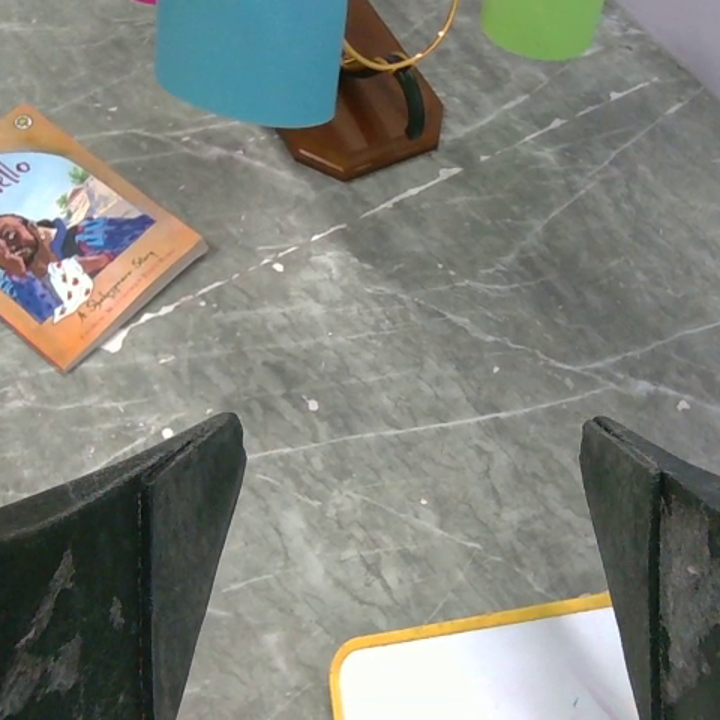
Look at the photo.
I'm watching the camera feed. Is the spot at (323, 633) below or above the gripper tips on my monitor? below
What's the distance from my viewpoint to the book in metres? 0.419m
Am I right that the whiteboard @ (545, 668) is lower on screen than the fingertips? yes
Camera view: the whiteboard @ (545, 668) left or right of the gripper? right
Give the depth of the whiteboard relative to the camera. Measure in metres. 0.265m
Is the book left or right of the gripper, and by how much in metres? 0.272m left
